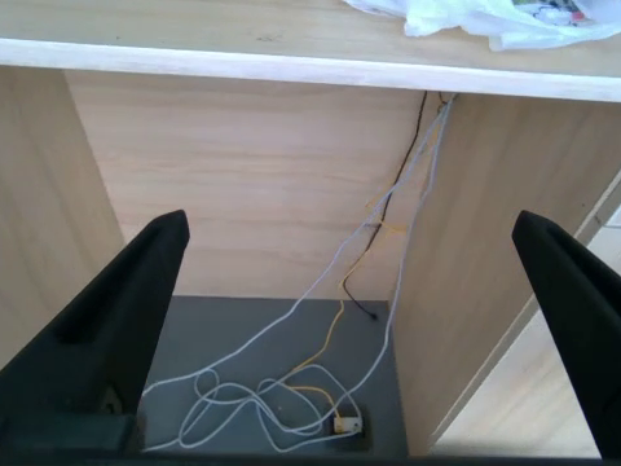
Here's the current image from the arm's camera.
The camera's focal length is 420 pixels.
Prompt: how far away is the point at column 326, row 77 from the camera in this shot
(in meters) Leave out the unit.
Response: 0.296

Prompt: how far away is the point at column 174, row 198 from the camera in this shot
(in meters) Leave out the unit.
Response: 1.042

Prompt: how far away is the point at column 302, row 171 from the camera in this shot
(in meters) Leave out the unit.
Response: 0.979

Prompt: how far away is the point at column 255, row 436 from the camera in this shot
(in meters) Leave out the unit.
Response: 1.050

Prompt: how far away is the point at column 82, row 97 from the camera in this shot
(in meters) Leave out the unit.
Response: 0.864

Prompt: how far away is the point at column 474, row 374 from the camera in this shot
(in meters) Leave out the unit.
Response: 0.694

